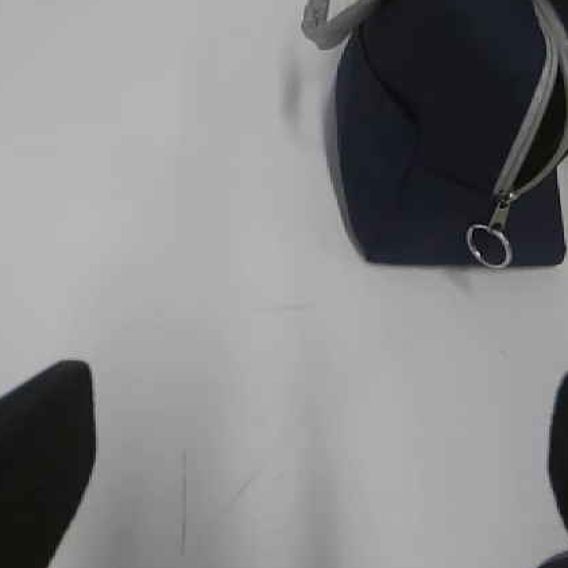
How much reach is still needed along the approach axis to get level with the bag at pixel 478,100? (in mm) 208mm
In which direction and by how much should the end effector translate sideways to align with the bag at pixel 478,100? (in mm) right by 71mm
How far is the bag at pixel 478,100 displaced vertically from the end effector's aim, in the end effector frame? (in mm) up by 29mm
